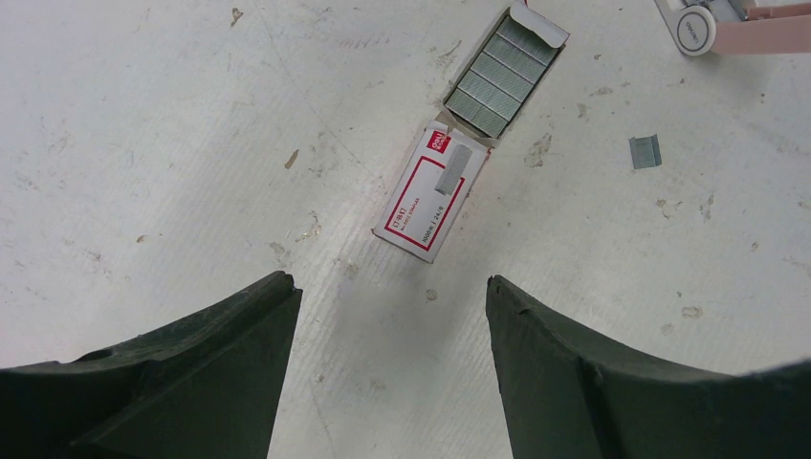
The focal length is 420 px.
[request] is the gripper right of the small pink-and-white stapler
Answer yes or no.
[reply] no
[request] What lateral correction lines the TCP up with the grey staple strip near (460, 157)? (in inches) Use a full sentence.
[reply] In the left-right direction, the grey staple strip near (460, 157) is displaced from the claw by 1.3 in to the right.
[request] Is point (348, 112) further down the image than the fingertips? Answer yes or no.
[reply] No.
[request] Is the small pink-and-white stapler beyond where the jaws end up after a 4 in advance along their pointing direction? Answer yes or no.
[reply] yes
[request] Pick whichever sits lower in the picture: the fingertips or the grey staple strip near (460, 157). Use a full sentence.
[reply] The fingertips are lower in the picture.
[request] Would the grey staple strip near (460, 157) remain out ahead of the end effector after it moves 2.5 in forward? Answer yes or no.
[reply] yes
